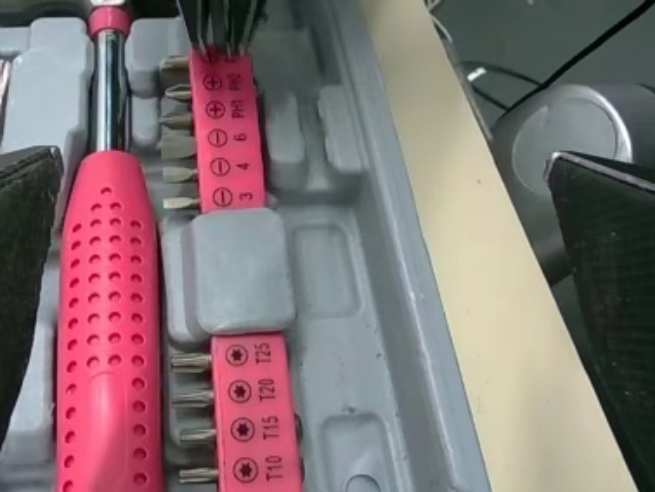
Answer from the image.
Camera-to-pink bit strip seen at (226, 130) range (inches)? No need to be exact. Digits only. 6
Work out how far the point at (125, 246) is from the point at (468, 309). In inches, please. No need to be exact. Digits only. 3
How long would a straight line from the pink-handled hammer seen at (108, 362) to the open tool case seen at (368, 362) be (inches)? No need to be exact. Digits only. 2
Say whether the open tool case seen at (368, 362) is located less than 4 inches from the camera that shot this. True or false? False
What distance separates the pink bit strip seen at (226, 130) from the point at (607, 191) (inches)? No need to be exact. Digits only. 4
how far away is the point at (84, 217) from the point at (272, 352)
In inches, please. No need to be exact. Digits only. 2
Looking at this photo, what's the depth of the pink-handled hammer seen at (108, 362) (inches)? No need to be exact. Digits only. 5
